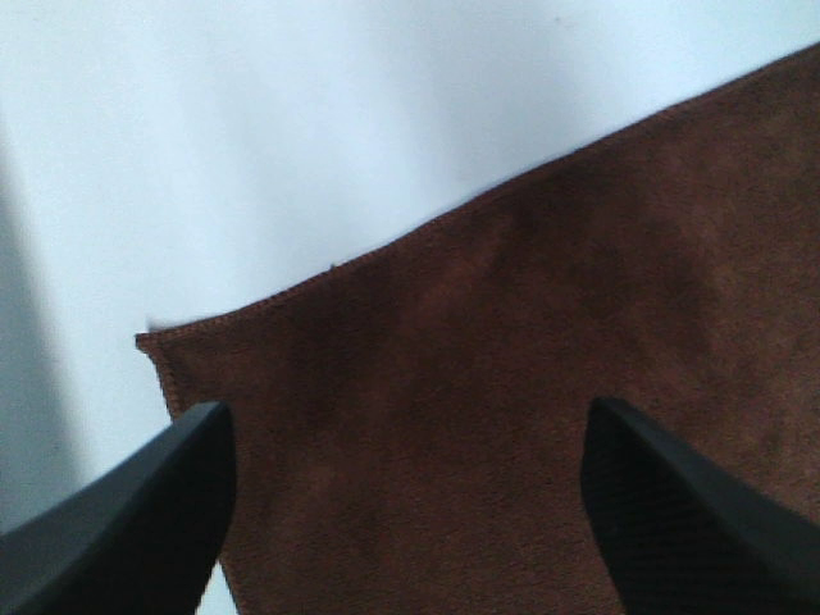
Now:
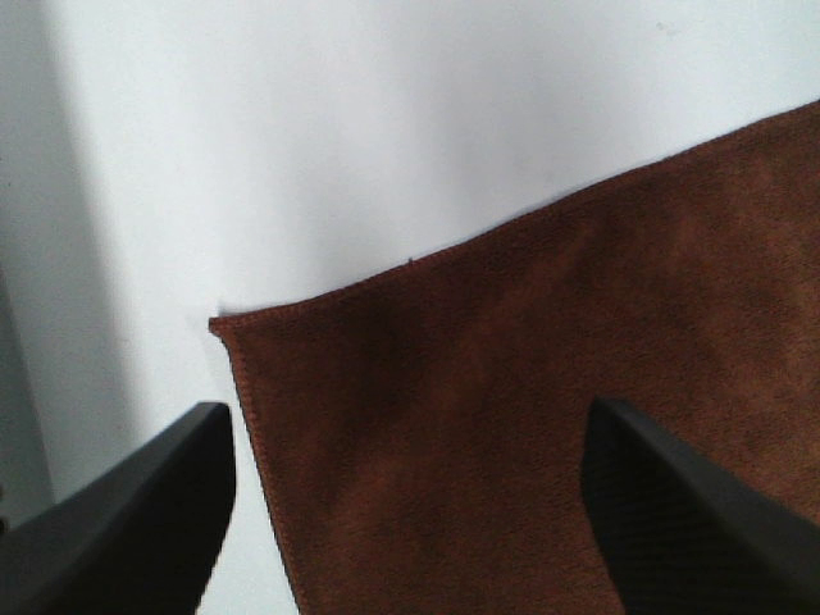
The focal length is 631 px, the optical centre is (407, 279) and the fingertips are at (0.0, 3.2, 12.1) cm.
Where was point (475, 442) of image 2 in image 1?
[406, 444]
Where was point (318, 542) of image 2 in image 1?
[256, 553]
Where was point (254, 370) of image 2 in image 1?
[183, 385]
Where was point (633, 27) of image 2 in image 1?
[532, 23]
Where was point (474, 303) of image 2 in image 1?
[396, 304]
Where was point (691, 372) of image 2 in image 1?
[615, 362]
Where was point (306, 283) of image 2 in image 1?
[232, 295]
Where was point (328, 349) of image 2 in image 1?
[255, 359]
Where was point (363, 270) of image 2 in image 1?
[287, 279]
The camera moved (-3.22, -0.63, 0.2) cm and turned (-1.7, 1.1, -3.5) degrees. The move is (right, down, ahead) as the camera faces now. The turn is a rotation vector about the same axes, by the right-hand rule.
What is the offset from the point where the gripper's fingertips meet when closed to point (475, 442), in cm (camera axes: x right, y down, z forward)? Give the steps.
Same point in image 1: (406, 444)
Lens distortion: small
Without the rotation = (406, 444) rotated by (1.7, -1.1, 3.5) degrees = (385, 423)
Disparity in x = 385 - 475 = -90 px
Pixels from centre = 385 - 407 = -22 px
Depth = (focal length * move right - pixels from centre * move ahead) / disparity = (631 * (-3.22) - (-22) * 0.2) / (-90) = (-2031.82 - (-4.4)) / (-90) = -2027.42 / (-90) = 22.5 cm
Right of the camera = (x - centre x) * depth / focal length = (475 - 407) * 22.5 / 631 = 2.4 cm
Down from the camera = (y - centre y) * depth / focal length = (442 - 279) * 22.5 / 631 = 5.8 cm
From the fingertips = (right, down, depth) - fingertips = (2.4, 5.8, 22.5) - (0.0, 3.2, 12.1) = (2.4, 2.6, 10.4) cm
Between the fingers? no
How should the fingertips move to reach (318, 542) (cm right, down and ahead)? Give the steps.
Same point in image 1: (256, 553)
Lens distortion: small
Without the rotation = (256, 553) rotated by (1.7, -1.1, 3.5) degrees = (229, 522)
Disparity in x = 229 - 318 = -89 px
Pixels from centre = 229 - 407 = -178 px
Depth = (focal length * move right - pixels from centre * move ahead) / disparity = (631 * (-3.22) - (-178) * 0.2) / (-89) = (-2031.82 - (-35.6)) / (-89) = -1996.22 / (-89) = 22.4 cm
Right of the camera = (x - centre x) * depth / focal length = (318 - 407) * 22.4 / 631 = -3.2 cm
Down from the camera = (y - centre y) * depth / focal length = (542 - 279) * 22.4 / 631 = 9.3 cm
From the fingertips = (right, down, depth) - fingertips = (-3.2, 9.3, 22.4) - (0.0, 3.2, 12.1) = (-3.2, 6.1, 10.3) cm
Between the fingers? no
